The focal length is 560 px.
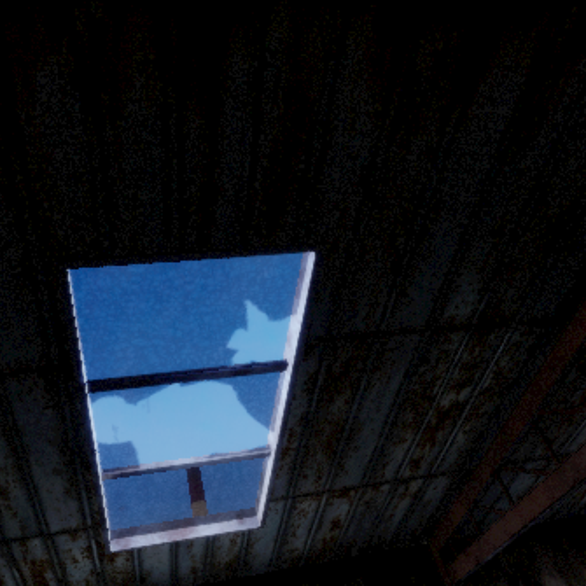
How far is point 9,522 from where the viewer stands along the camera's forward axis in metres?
5.64

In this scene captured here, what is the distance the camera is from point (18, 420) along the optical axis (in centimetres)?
469

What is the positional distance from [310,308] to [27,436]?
111 inches

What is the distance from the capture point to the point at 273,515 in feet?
23.3

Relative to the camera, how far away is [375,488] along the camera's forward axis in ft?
24.0

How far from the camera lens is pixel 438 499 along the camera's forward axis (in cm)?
803

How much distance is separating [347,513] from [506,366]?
2999 mm

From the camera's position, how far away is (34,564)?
20.8 ft

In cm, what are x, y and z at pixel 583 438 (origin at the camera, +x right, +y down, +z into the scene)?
(381, 196, 791)

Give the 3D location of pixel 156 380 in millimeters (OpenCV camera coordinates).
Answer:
(-1256, 807, 4953)

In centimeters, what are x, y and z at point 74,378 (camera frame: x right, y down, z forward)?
(-187, 74, 455)

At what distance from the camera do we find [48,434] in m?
4.91

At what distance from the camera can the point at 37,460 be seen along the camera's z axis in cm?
511

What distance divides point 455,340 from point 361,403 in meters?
1.15

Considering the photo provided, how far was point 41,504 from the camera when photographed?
5589 millimetres
